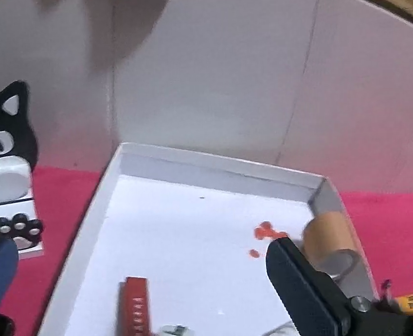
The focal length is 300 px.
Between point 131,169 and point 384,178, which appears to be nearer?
point 131,169

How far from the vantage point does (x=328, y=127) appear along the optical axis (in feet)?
1.12

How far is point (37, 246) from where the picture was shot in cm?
21.8

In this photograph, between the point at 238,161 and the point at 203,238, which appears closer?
the point at 203,238

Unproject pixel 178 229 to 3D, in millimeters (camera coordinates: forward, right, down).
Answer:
(287, -26, 60)

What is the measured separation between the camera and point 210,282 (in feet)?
0.81

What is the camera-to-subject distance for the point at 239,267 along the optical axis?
0.27 m

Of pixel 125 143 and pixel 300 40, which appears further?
pixel 125 143

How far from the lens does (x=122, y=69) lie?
0.27 metres

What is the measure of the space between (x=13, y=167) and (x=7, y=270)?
0.19 meters

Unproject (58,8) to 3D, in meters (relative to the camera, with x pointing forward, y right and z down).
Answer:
(0.221, -0.128, -0.147)

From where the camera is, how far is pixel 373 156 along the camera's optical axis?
0.38 meters

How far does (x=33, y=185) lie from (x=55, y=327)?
0.18m

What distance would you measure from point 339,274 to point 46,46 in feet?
1.19

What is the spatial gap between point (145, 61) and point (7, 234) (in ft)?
0.65

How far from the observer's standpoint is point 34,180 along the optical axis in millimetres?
291

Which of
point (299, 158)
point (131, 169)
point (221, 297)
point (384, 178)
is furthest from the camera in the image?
point (384, 178)

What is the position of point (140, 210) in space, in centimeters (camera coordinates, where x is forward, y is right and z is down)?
(29.7, -6.6, 4.3)

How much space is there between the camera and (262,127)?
0.33 m

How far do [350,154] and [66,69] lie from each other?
0.35 m

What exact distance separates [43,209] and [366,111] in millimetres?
390

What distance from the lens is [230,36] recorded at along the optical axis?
0.27 meters

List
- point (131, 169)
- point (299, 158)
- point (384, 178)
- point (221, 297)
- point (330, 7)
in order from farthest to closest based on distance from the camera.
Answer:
point (384, 178)
point (299, 158)
point (131, 169)
point (330, 7)
point (221, 297)
